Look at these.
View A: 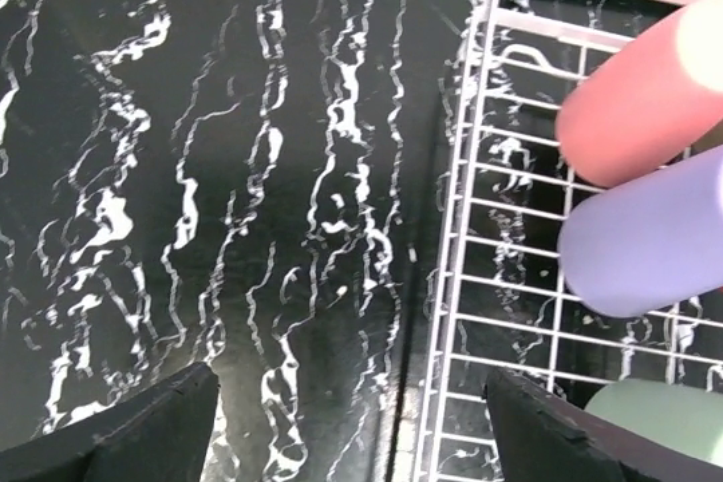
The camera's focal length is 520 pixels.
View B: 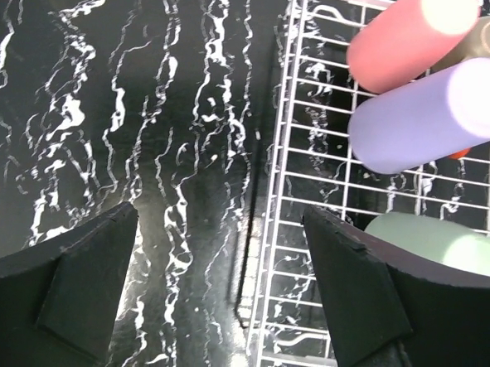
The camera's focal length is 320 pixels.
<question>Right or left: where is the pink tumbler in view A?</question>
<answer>right</answer>
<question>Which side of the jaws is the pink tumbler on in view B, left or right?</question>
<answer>right</answer>
